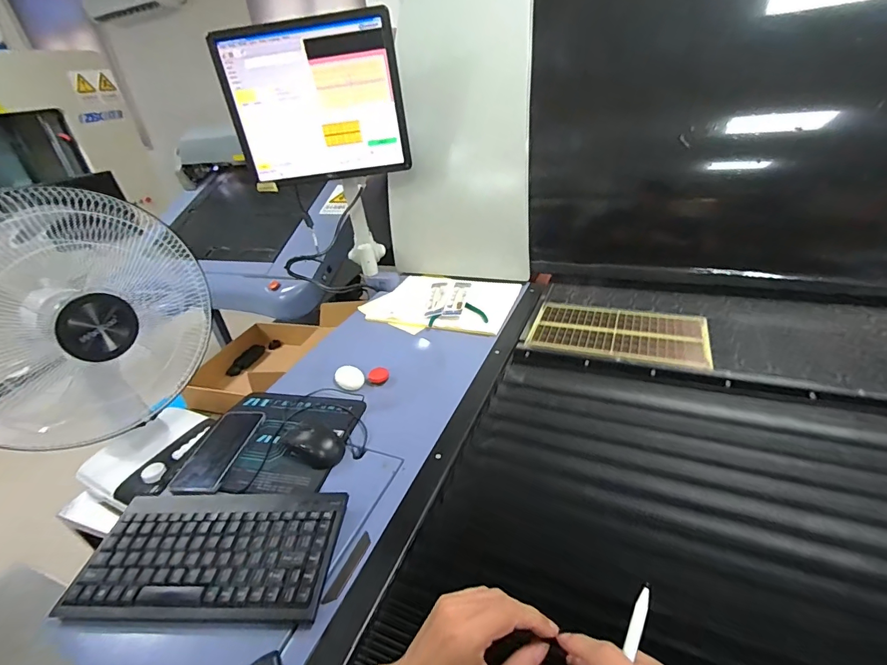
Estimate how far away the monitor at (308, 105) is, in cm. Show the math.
Opposite edges: (229, 113), (400, 86)
Actual size ≈ 37.7 cm
Apparent size = sqrt((400 - 229)^2 + (113 - 86)^2) = 173 px
Focal length ≈ 430 px
Distance = focal length * actual size / apparent size = 430 * 37.7 / 173 = 93.7 cm
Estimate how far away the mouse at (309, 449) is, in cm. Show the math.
Opposite edges: (281, 443), (345, 443)
Actual size ≈ 9.6 cm
Apparent size = 345 - 281 = 64 px
Distance = focal length * actual size / apparent size = 430 * 9.6 / 64 = 64.5 cm
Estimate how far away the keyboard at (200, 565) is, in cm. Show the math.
Opposite edges: (53, 615), (347, 497)
Actual size ≈ 37.2 cm
Apparent size = sqrt((347 - 53)^2 + (615 - 497)^2) = 317 px
Distance = focal length * actual size / apparent size = 430 * 37.2 / 317 = 50.5 cm
